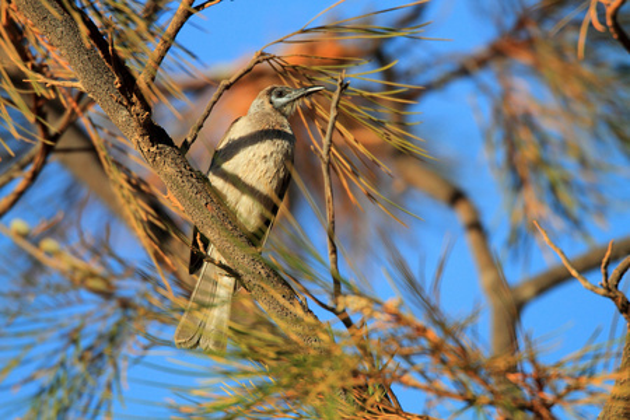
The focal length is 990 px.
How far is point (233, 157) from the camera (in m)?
0.848
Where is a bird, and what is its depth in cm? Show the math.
Location: (251, 203)
Endpoints: (192, 346), (282, 86)
Apparent span = √((282 − 192)² + (346 − 86)²) = 275 px
Physical span ≈ 23.5 cm
Depth = focal length × physical span / apparent span = 990 × 23.5 / 275 = 84.6 cm
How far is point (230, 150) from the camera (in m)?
0.850
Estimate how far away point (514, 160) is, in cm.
91.4
